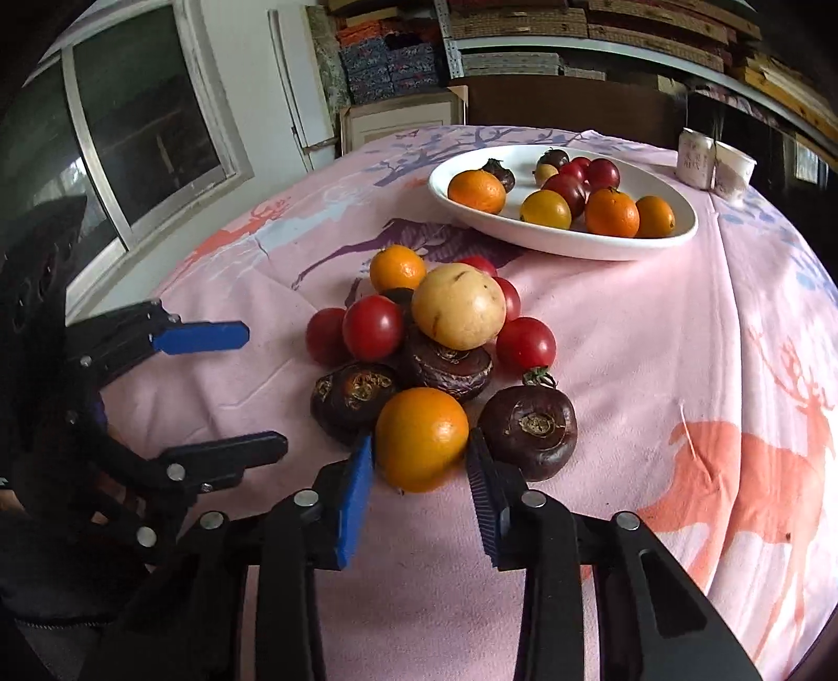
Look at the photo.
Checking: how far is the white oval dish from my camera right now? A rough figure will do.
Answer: 0.18 m
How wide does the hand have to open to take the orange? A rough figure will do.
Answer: 0.03 m
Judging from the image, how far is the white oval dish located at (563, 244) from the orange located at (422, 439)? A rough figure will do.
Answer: 0.15 m
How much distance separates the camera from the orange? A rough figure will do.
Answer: 0.11 m
